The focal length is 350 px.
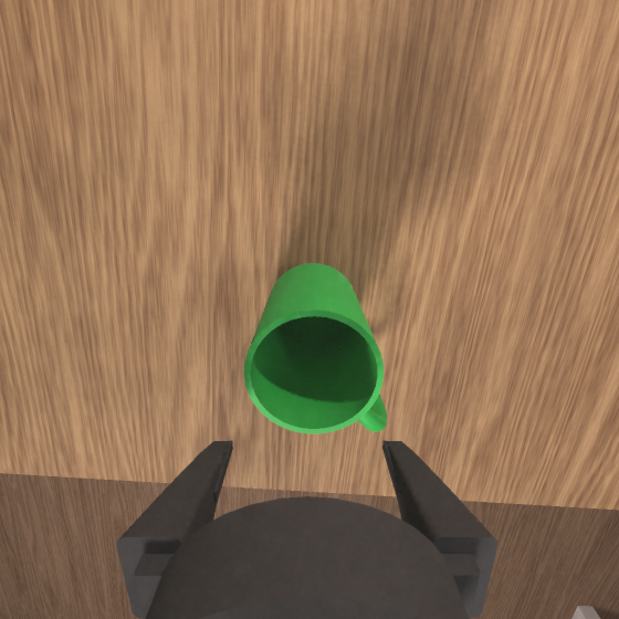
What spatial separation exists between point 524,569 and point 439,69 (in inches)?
87.27

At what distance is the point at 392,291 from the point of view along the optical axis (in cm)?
25.8

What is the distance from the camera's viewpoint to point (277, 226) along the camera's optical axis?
9.58 inches

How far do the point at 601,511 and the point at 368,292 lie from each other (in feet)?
6.583

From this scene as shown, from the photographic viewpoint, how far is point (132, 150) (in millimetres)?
228

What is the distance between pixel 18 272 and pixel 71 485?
169.0 cm

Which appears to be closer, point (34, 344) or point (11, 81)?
point (11, 81)

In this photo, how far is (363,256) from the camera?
0.821ft

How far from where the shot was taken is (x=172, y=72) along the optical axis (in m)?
0.214

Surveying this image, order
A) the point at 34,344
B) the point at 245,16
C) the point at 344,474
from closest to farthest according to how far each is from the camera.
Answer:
the point at 245,16 < the point at 34,344 < the point at 344,474

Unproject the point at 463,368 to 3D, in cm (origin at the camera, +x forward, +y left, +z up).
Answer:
(27.9, -12.2, -4.7)

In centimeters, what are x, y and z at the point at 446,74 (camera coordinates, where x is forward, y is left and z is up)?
(21.4, -8.3, 14.3)

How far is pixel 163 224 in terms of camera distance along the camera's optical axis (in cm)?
24.3

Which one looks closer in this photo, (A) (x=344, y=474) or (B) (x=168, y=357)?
(B) (x=168, y=357)

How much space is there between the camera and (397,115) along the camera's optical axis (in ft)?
0.725

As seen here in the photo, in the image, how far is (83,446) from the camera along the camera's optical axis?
11.98 inches

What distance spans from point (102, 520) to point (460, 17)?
80.19 inches
